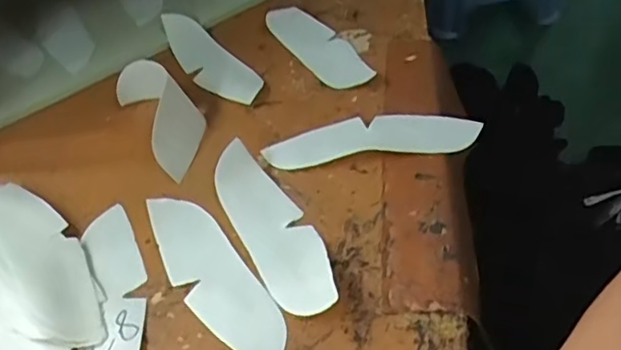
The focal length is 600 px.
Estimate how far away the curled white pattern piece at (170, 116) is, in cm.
60.5
